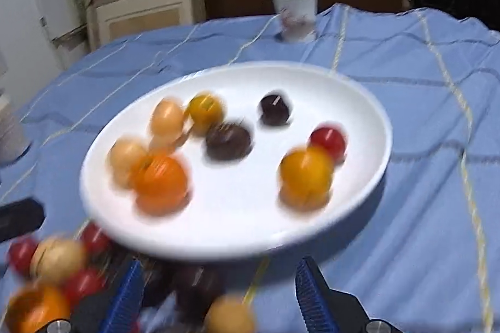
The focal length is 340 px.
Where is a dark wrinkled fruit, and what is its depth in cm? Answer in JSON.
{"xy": [229, 140], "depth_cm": 27.6}
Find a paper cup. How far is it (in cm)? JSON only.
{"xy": [293, 4], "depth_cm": 46.3}
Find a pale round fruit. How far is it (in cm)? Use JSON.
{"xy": [59, 256], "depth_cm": 20.8}
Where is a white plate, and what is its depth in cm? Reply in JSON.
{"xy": [235, 214], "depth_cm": 23.8}
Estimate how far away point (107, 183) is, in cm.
27.4
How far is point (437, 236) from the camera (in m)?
0.190
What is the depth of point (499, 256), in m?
0.160
